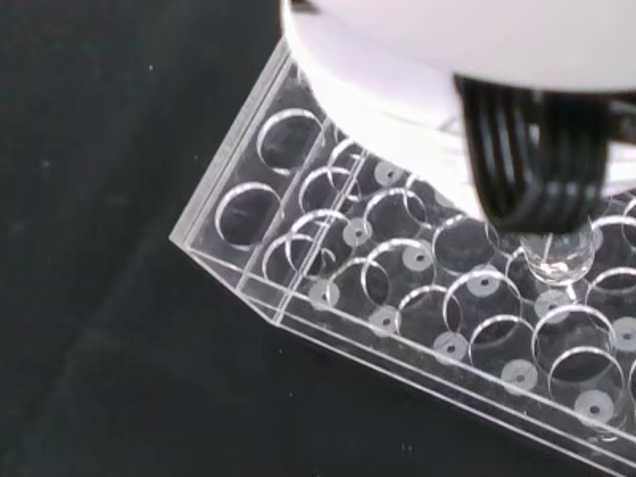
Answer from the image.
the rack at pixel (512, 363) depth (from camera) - 29 cm
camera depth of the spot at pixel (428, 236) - 31 cm
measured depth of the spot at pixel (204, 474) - 31 cm
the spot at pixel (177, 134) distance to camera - 37 cm
